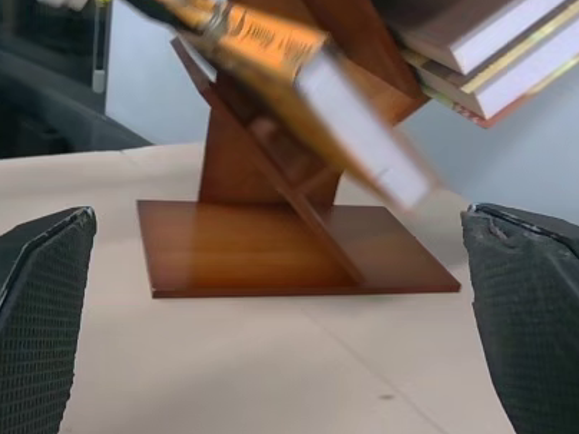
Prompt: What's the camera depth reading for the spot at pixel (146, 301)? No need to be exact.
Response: 44 cm.

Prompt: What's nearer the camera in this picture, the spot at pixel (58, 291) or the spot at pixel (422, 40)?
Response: The spot at pixel (58, 291).

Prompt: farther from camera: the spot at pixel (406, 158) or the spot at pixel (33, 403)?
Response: The spot at pixel (406, 158).

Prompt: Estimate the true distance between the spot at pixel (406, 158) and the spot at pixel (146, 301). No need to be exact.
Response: 22 cm.

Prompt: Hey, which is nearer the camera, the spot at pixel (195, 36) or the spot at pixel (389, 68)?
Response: The spot at pixel (195, 36).

